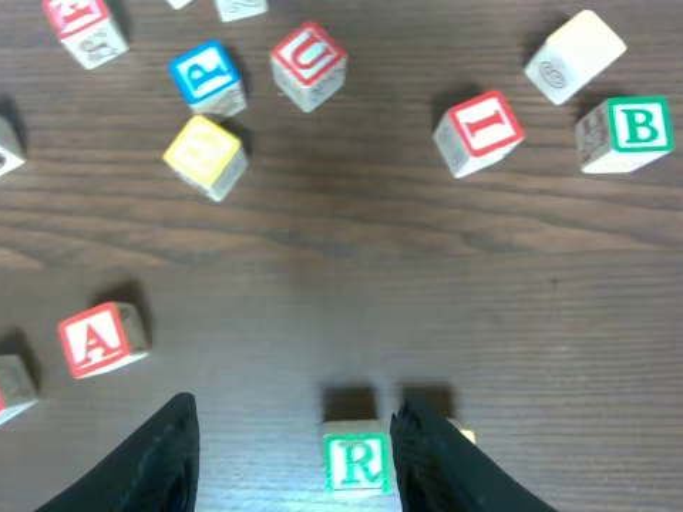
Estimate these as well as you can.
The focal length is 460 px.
If you subtract the horizontal image position of the block located at (584, 44) from that of the yellow cube located at (205, 155), measured from the left edge, is the result positive? No
To wedge a folded napkin into the gap between the yellow cube located at (205, 155) and the block located at (584, 44), which side of the yellow cube located at (205, 155) should it go against, from the camera's view: left or right? Right
Zoomed in at the top of this image and scrolling down, which of the block located at (584, 44) or the yellow cube located at (205, 155) comes into view first? The block
